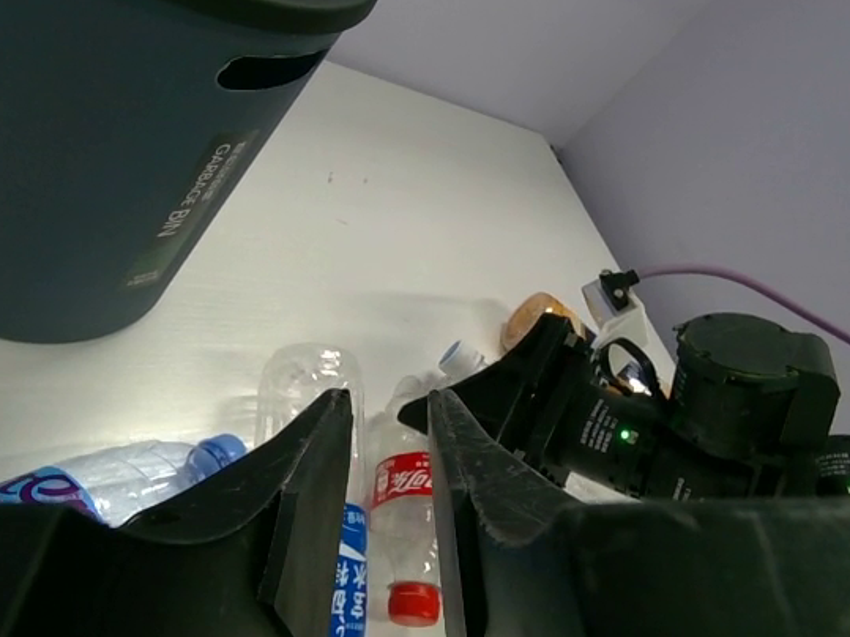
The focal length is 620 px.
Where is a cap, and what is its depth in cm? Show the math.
Position in the image: (415, 603)
Endpoints: (413, 582), (413, 626)
Span in pixels = 626 - 582 = 44 px
True span ≈ 2.5 cm
Distance = focal length * true span / span in pixels = 620 * 2.5 / 44 = 35.2 cm
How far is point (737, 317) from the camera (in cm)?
31.1
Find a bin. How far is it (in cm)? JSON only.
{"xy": [96, 90], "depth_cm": 20.8}
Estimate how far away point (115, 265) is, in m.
0.296
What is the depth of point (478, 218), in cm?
69.7
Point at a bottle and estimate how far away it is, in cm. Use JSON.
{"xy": [117, 481], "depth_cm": 27.6}
